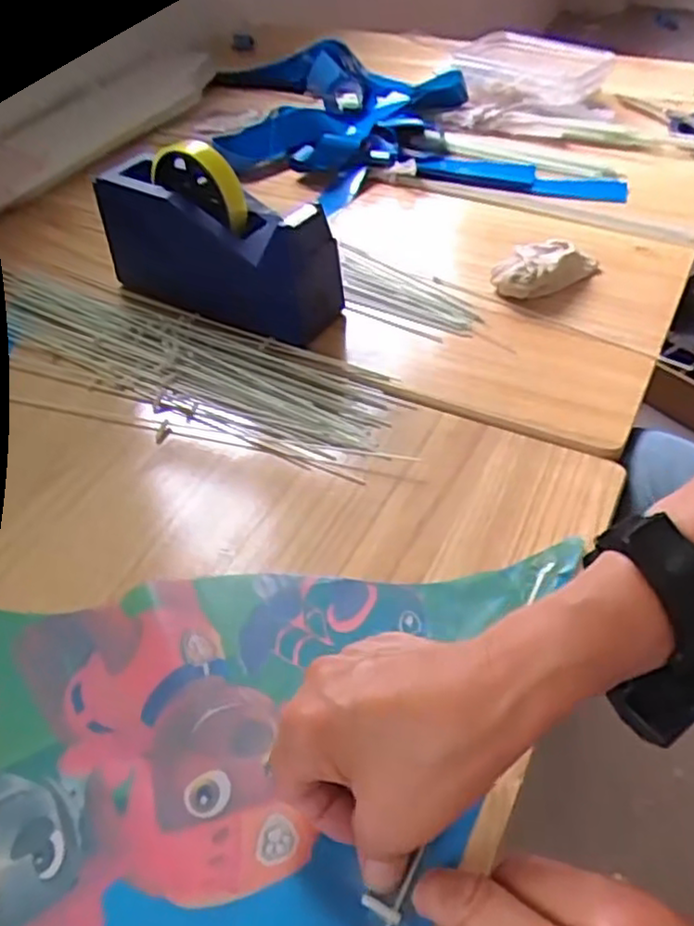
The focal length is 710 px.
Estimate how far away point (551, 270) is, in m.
0.588
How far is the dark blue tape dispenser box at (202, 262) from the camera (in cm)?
58.0
